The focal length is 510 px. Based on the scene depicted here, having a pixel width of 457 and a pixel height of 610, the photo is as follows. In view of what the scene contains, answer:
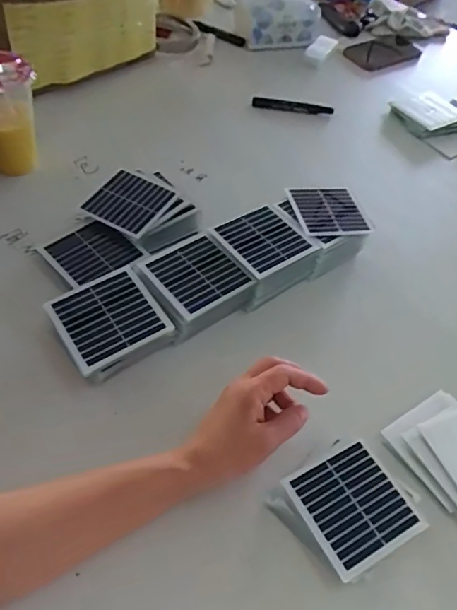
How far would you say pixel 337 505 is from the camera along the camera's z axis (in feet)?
1.35

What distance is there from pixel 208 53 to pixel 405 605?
866 millimetres

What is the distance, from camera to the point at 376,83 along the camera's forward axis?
0.91 m

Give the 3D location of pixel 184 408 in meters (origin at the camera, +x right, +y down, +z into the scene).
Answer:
(-0.048, 0.113, 0.546)

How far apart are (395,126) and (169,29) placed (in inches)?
17.85

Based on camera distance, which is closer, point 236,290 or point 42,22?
point 236,290

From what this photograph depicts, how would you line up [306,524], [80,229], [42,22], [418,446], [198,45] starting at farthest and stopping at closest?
[198,45] > [42,22] > [80,229] > [418,446] > [306,524]

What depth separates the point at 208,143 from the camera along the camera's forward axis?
2.964 ft

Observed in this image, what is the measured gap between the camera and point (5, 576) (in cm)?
34.8

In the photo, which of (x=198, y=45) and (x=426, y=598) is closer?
(x=426, y=598)

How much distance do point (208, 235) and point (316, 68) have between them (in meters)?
0.51

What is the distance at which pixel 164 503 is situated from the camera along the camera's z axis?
388 mm

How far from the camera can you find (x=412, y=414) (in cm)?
48.4

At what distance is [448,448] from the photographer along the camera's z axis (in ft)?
1.50

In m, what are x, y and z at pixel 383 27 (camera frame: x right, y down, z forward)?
(0.301, -0.539, 1.007)

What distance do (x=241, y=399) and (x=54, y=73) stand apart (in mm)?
620

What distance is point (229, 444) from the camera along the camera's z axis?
0.40 meters

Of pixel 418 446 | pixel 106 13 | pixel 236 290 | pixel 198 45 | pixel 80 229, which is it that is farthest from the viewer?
pixel 198 45

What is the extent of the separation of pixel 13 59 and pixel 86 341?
0.38m

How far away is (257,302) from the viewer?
553mm

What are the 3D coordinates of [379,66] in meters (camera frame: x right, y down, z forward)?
(0.278, -0.438, 0.948)

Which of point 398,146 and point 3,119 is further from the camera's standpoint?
point 398,146

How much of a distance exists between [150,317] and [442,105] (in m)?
0.64
